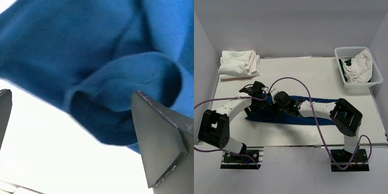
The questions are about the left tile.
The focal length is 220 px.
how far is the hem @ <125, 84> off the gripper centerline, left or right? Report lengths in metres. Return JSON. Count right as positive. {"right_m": 0.042}
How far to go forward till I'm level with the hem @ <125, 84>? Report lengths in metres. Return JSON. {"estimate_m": 0.017}
